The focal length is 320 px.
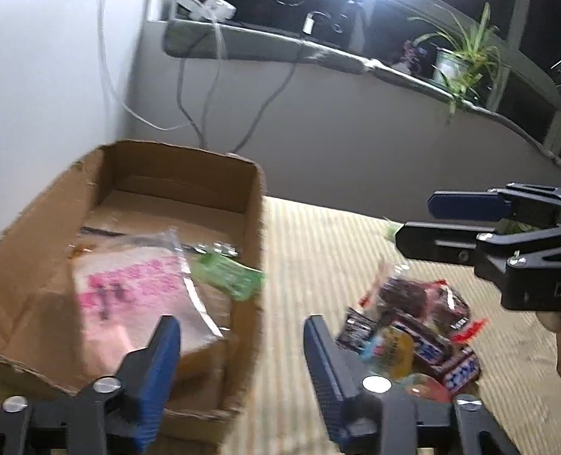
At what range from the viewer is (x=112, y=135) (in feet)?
1.680

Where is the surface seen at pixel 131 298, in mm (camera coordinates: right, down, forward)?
(-88, 42, 174)

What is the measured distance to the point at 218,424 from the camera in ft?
0.388

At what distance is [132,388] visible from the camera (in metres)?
0.069

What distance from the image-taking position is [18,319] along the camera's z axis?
16.3cm

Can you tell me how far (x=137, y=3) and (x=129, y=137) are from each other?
0.291m

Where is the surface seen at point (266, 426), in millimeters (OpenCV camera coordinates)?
(-5, 122, 171)

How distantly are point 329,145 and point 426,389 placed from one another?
59.2 centimetres

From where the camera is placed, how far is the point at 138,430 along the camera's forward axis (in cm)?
6.0

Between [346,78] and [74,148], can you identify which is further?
[346,78]

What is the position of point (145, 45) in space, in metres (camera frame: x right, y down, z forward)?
(-0.259, -0.373, 0.531)

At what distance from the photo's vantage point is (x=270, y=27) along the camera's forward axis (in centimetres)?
124.7

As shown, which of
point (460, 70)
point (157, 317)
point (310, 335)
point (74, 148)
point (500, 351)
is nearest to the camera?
point (310, 335)

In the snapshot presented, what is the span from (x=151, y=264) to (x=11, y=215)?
0.613 feet

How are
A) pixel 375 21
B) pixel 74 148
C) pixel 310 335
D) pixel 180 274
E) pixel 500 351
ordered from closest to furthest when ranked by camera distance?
pixel 310 335 < pixel 180 274 < pixel 500 351 < pixel 74 148 < pixel 375 21

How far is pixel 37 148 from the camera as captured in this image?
0.875 ft

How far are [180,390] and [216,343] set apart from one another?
40mm

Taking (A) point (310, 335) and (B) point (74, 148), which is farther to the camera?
(B) point (74, 148)

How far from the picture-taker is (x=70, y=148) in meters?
0.355

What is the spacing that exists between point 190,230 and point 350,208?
1.906 ft

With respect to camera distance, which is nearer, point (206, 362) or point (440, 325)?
point (206, 362)

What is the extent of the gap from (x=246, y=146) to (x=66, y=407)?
0.669 meters

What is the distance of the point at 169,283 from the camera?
7.39 inches
